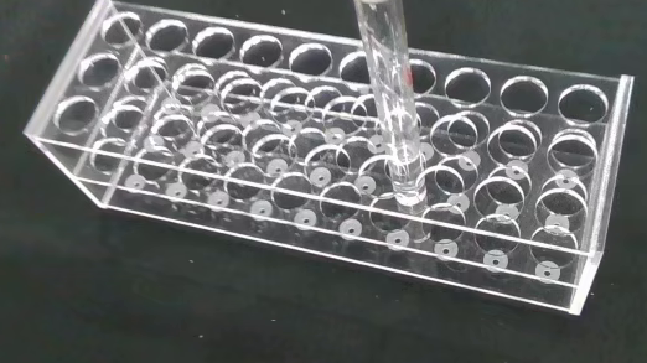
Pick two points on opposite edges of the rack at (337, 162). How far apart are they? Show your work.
Actual size: about 24.8 cm
Edges: (42, 96), (612, 197)
Apparent size = sqrt((612 - 42)^2 + (197 - 96)^2) = 579 px
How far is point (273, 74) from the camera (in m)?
0.412
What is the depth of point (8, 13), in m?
0.463
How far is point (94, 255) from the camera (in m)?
0.380
